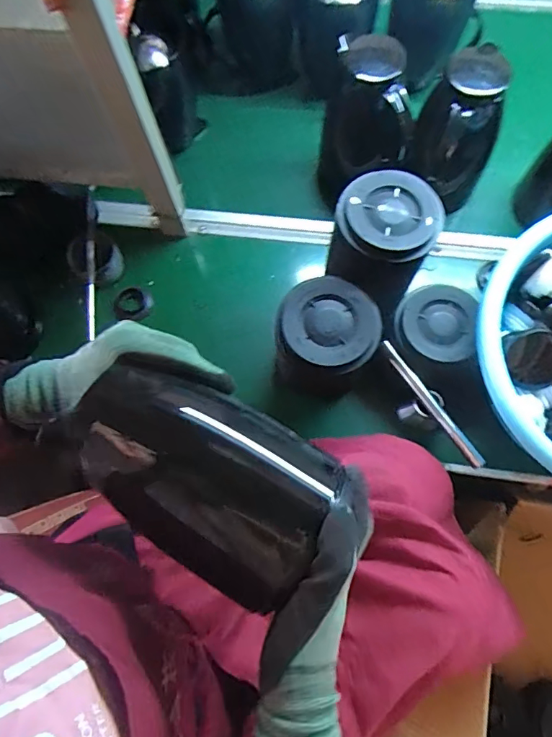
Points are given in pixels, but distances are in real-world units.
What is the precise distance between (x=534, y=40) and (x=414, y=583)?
76.6 cm

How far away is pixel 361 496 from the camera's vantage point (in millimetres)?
383

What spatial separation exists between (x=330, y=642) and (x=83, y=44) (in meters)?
0.506

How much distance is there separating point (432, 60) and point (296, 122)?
0.208 metres

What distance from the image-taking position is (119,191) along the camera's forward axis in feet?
2.074

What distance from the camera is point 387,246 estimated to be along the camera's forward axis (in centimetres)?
54.1

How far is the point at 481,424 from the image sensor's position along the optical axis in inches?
26.01

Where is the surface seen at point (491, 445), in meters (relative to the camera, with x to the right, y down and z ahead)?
(0.295, 0.105, 0.663)

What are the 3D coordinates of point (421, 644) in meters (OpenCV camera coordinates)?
(0.155, 0.292, 0.513)

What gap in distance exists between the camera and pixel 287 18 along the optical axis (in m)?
0.556

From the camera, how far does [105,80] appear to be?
1.545ft

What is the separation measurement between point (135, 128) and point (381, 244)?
0.306m

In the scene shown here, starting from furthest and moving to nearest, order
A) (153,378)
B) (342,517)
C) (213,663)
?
(213,663) → (153,378) → (342,517)

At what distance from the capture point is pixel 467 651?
1.710 ft

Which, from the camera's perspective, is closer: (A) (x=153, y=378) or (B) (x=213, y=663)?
(A) (x=153, y=378)

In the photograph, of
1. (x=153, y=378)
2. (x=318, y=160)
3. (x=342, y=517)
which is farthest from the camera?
(x=318, y=160)

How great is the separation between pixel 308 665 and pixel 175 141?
24.10 inches

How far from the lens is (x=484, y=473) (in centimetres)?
66.4

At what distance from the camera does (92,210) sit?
0.643m

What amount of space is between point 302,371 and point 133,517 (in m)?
0.377

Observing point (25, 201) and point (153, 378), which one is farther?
point (25, 201)

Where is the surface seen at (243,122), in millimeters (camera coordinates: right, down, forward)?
(-44, -334, 657)

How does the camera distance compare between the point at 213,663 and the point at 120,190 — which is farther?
the point at 120,190
